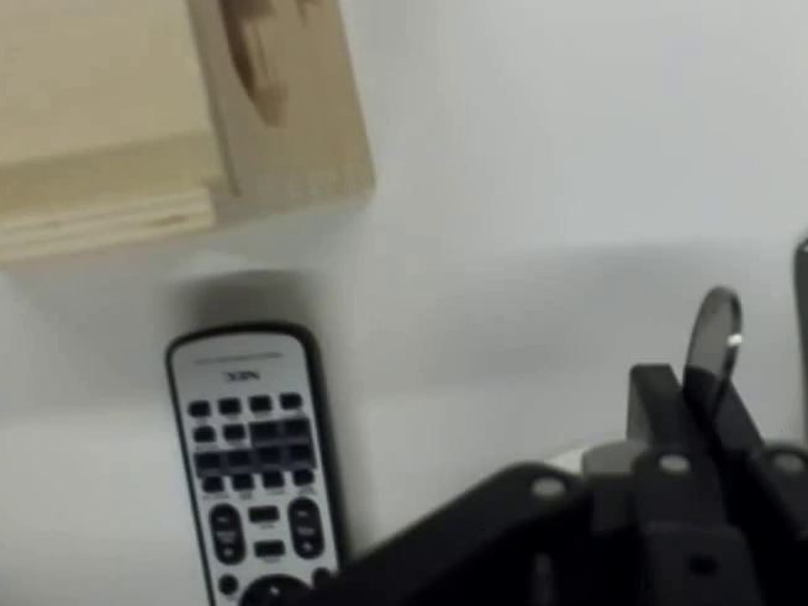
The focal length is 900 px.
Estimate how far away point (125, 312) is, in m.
0.32
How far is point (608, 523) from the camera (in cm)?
12.3
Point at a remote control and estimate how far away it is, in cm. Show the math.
Position in the image: (243, 368)
Edge pixels: (189, 489), (335, 463)
Apparent span = √((335 − 189)² + (489 − 463)²) = 148 px
Physical span ≈ 4.9 cm
Distance = focal length × physical span / apparent span = 900 × 4.9 / 148 = 29.8 cm
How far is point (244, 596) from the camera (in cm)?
30.2
